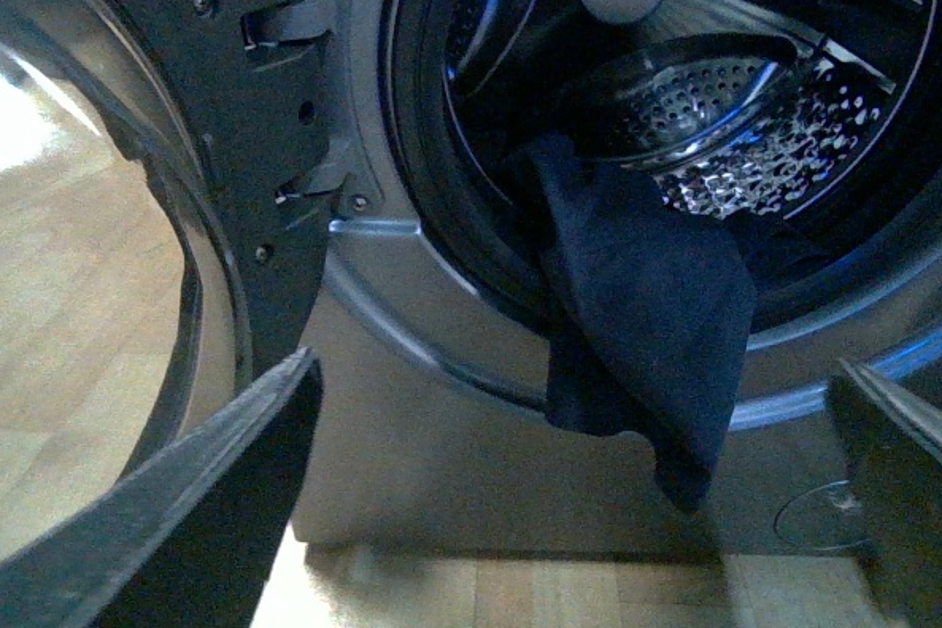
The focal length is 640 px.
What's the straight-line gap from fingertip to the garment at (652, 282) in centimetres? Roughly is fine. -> 35
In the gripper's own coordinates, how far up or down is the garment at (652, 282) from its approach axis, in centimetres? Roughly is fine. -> 17 down
